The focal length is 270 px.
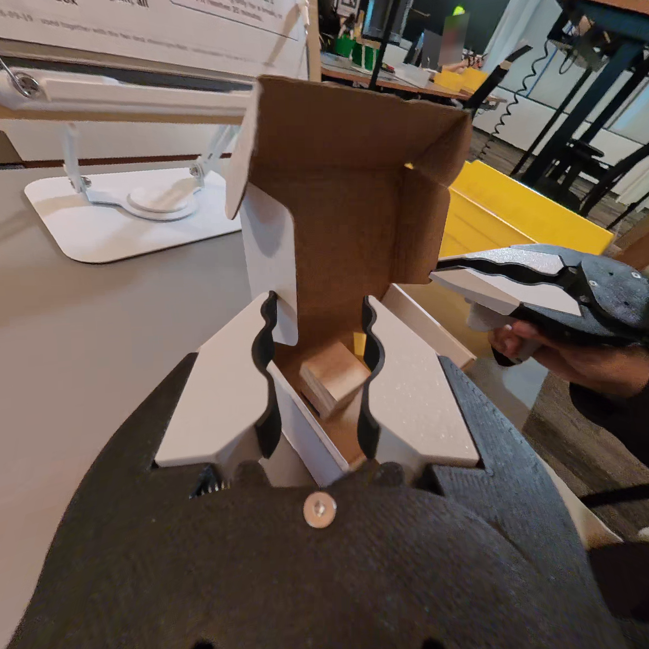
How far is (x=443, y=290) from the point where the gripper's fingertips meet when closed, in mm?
288

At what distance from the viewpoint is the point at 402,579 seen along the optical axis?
0.042 meters

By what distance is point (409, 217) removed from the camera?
21.4 centimetres

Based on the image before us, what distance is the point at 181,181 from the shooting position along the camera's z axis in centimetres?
38.0

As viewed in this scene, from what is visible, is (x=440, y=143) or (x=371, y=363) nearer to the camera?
(x=371, y=363)

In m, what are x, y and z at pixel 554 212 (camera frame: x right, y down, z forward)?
(0.365, -0.178, 0.432)

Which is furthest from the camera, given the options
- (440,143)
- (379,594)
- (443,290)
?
(443,290)

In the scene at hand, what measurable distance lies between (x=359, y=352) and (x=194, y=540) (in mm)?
205

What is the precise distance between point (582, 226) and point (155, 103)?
55.7 centimetres

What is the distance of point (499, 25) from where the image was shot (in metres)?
4.804

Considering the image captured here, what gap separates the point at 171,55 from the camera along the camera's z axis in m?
0.200

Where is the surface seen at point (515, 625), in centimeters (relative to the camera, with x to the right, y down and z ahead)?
(2.7, 4.2, 3.8)

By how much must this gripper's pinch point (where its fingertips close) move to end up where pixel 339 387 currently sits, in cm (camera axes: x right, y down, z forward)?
(1.0, 5.9, 4.1)

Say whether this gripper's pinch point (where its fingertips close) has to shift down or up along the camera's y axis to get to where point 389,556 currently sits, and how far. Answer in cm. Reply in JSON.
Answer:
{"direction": "down", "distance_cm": 5.2}

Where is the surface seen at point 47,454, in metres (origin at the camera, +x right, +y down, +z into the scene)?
(-0.165, 0.078, 0.162)

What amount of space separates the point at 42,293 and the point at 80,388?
0.342ft

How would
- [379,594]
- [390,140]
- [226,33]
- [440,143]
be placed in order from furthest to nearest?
[226,33]
[440,143]
[390,140]
[379,594]

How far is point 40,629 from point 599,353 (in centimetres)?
31.9

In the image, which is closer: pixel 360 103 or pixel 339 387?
pixel 360 103

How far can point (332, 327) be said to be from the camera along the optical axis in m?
0.226

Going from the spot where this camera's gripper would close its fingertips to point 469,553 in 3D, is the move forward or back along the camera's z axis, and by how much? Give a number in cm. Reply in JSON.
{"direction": "back", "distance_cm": 10.8}

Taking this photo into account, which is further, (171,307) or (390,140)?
(171,307)

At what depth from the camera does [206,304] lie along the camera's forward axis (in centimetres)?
26.4

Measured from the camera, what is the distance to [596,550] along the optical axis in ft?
0.842

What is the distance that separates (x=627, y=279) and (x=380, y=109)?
0.741 ft

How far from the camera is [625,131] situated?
14.936 ft

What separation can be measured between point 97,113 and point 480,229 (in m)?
0.385
